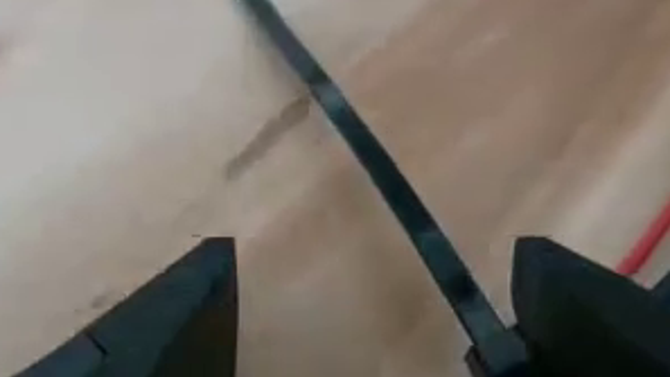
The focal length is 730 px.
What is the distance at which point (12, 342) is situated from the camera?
4.25 inches

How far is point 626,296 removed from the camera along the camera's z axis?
85 millimetres

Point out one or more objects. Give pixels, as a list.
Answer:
- ziptie (359,134)

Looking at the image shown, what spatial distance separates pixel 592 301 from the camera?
8.4cm

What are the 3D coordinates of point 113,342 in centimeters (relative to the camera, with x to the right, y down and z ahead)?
(-2.2, 1.5, 7.2)

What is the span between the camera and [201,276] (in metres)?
0.090

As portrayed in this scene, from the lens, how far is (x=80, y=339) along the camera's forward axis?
0.072 meters

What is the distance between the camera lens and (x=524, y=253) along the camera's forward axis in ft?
0.338

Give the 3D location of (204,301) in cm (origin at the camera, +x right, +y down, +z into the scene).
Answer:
(-1.5, 1.3, 8.2)

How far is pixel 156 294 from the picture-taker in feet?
0.275

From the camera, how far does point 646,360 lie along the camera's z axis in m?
0.073
